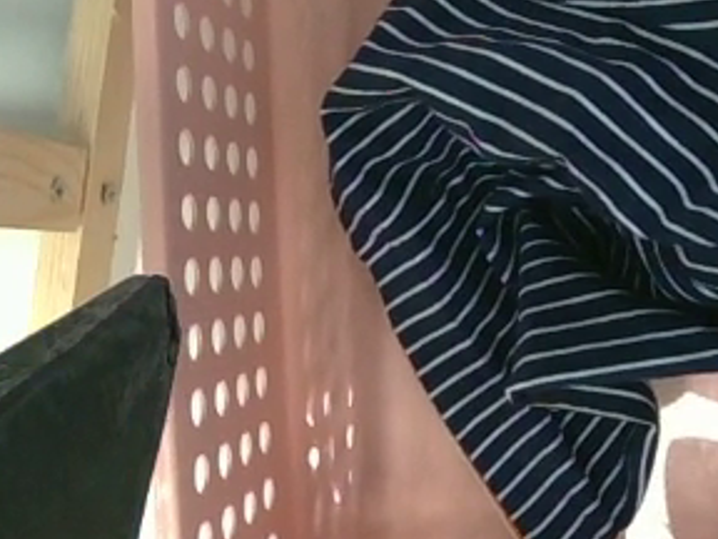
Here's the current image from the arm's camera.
the navy striped underwear at (x=656, y=118) camera distance: 21 cm
the pink basket at (x=233, y=43) camera distance: 29 cm
the spot at (x=200, y=208) camera distance: 26 cm
the spot at (x=636, y=300) camera distance: 25 cm
